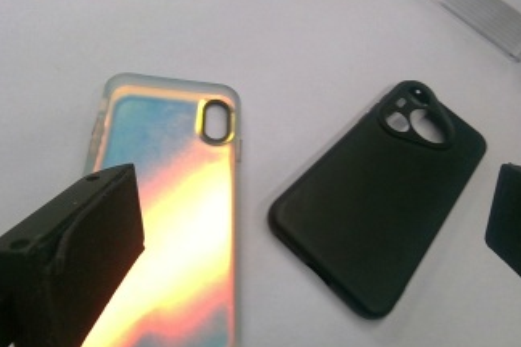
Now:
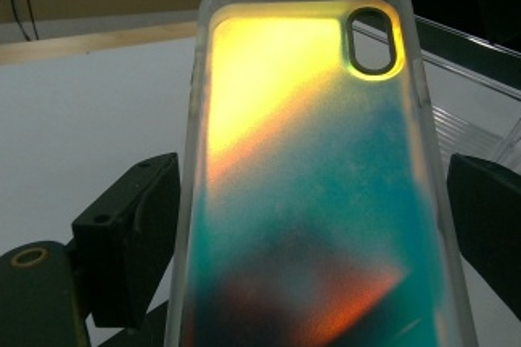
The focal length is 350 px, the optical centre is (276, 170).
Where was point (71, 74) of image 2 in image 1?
out of view
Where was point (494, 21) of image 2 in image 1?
moved
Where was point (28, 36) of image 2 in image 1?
out of view
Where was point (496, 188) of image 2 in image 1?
on the gripper
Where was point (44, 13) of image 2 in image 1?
out of view
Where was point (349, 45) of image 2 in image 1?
moved
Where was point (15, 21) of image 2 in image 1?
out of view
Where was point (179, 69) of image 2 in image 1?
out of view
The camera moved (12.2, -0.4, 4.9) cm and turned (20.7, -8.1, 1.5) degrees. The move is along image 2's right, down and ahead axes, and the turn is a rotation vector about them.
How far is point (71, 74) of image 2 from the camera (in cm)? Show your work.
In image 1: out of view, so can't triangulate
Estimated depth ≈ 30.9 cm
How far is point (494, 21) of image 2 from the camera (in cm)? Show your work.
In image 1: it moved, so can't triangulate
Estimated depth ≈ 14.8 cm
